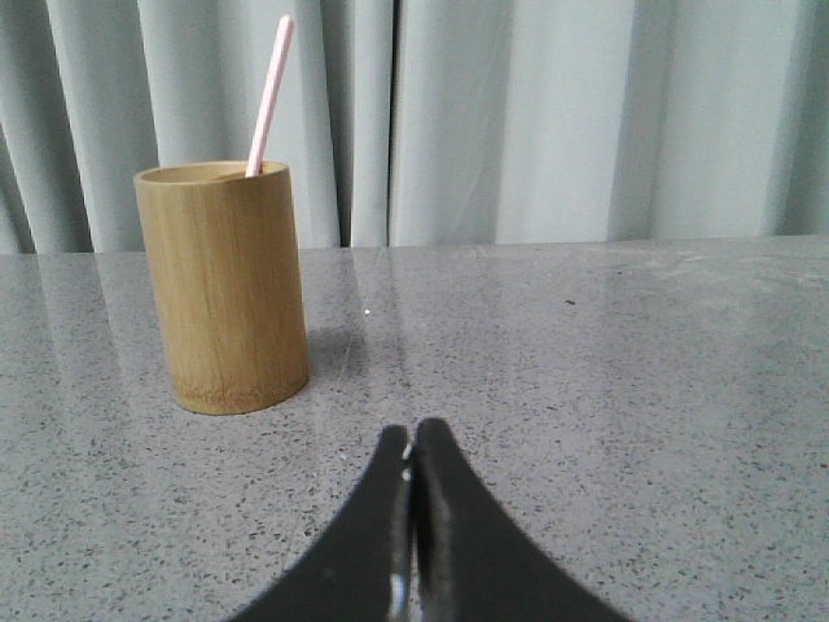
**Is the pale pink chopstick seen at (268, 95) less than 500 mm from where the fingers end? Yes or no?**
Yes

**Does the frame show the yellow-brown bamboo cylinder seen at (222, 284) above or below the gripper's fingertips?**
Above

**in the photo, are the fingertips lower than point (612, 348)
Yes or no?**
Yes

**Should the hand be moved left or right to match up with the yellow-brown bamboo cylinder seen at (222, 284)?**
Left

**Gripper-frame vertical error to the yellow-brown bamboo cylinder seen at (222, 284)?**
Down: 1.5 in

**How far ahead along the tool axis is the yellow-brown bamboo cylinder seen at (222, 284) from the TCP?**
8.2 in

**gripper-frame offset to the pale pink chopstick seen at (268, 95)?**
Left: 3.5 in, up: 1.9 in and forward: 11.9 in

